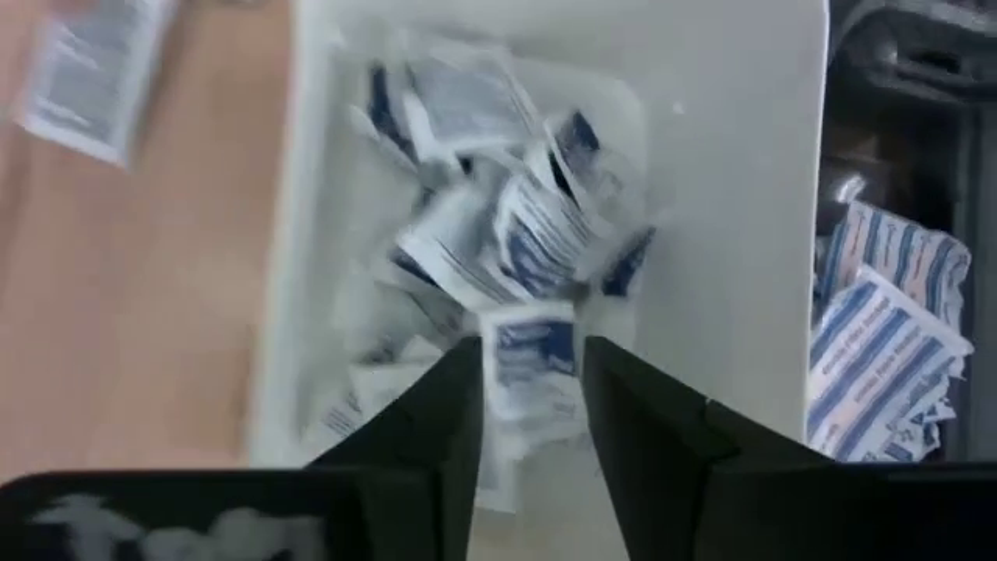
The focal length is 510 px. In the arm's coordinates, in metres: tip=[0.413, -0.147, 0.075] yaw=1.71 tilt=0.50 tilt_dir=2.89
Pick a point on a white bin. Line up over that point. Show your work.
White bin: pixel (466, 234)
Where the gripper would land: (497, 356)
Gap right in the picture ≈ -0.011 m
Gap up in the picture ≈ 0.036 m
Picture right, in the arm's axes = (cos(yaw), sin(yaw)) = (cos(1.71), sin(1.71)) = (-0.139, 0.990)
Picture up, in the arm's axes = (-sin(yaw), cos(yaw)) = (-0.990, -0.139)
Move = gap right × picture right + gap up × picture up = -0.011 × (-0.139, 0.990) + 0.036 × (-0.990, -0.139) = (-0.034, -0.016) m
Goal = tip + move = (0.413, -0.147) + (-0.034, -0.016) = (0.379, -0.163) m
Length of the move = √((-0.034)² + (-0.016)²) = 0.038 m
Lined up to begin with (within 0.02 m)? 0.038 ≥ 0.02, so no
